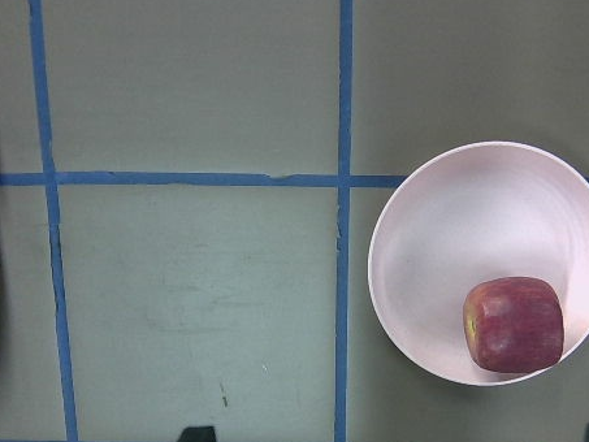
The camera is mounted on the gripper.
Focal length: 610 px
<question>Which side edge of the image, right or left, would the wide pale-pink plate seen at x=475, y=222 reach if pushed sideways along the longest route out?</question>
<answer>left</answer>
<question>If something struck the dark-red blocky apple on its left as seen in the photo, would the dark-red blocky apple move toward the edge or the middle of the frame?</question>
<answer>the edge</answer>
